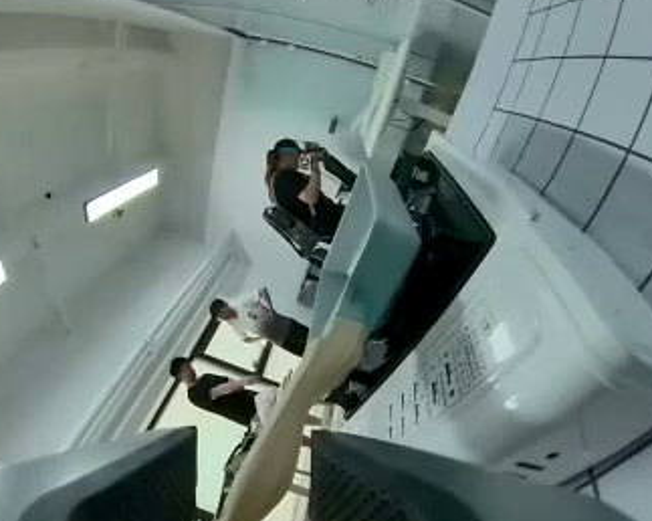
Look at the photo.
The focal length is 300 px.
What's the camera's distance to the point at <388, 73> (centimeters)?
About 165.7 centimeters.
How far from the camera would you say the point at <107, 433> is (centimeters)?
About 205.2 centimeters.
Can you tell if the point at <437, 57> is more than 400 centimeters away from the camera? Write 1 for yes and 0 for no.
0
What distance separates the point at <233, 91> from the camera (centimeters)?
About 378.7 centimeters.
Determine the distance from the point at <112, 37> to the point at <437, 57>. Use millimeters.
About 3229 millimeters.
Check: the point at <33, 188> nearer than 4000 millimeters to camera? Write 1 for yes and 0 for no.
1
